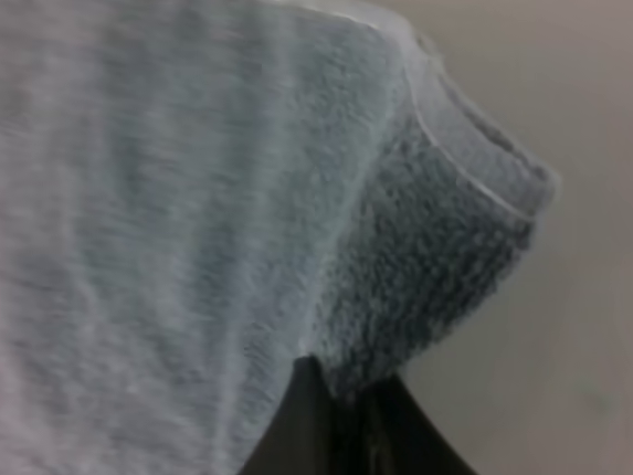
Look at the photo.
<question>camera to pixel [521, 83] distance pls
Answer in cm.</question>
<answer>20.1</answer>
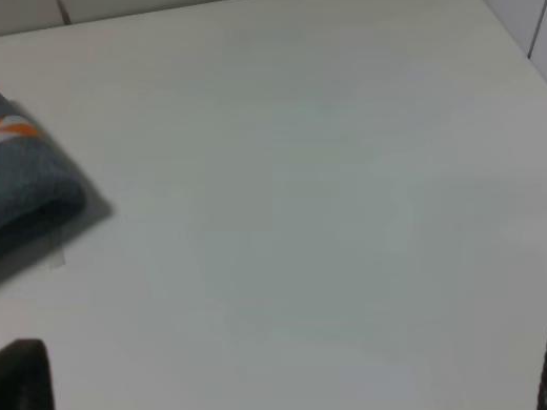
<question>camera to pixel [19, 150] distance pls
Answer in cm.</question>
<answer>48.1</answer>
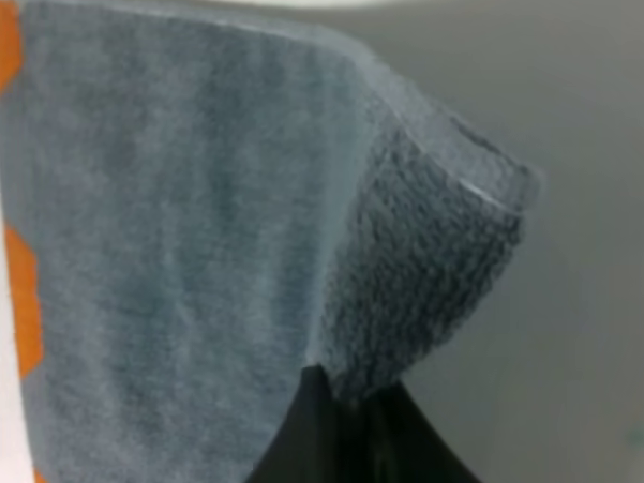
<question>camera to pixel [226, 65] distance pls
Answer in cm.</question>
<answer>26.3</answer>
